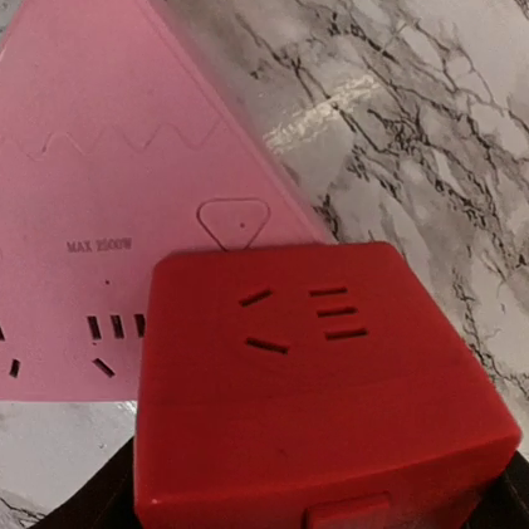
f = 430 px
(1) In this frame rotated by 180 degrees, is the red cube adapter located at [308, 391] to the left or right of the pink triangular power strip located at [96, 176]?
Solution: left
(2) If the photo were read like a map with north at the top, which of the red cube adapter located at [308, 391] or the pink triangular power strip located at [96, 176] would be further south?
Solution: the red cube adapter
(3) From the camera's perspective, is 'to the right of the red cube adapter located at [308, 391]' a wrong description of where the pink triangular power strip located at [96, 176] is?
Solution: yes
